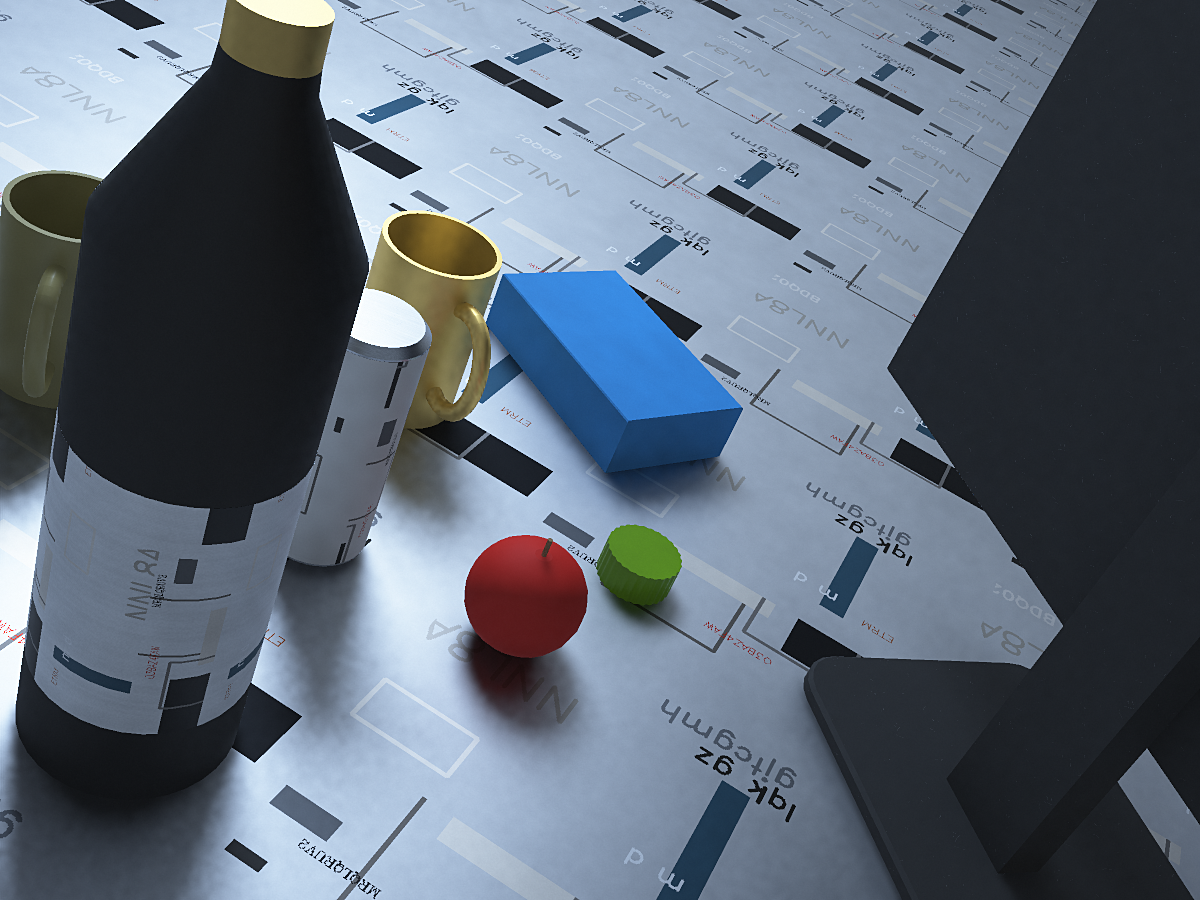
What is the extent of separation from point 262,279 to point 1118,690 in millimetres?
406

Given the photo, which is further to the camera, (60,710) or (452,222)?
(452,222)

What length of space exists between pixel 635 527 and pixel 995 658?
0.233m

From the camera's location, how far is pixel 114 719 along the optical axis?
49.8 centimetres

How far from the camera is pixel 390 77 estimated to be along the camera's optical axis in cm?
114.2

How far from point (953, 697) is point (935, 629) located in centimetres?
6.7

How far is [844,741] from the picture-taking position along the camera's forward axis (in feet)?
2.228

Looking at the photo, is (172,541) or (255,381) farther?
(172,541)

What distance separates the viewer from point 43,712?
510 mm

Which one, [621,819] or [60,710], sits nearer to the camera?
[60,710]

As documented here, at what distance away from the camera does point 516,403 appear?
0.830 meters

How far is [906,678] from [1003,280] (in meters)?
0.220

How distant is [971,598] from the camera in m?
0.834

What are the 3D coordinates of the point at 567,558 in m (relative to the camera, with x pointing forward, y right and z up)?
(0.648, -0.016, -0.052)

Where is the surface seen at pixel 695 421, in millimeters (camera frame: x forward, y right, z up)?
(819, 58, 17)

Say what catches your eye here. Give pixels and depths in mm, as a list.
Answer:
- can [361,430]: 609 mm
- mug [441,304]: 723 mm

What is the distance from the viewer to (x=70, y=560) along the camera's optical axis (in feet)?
1.520

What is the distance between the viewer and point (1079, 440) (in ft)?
2.160
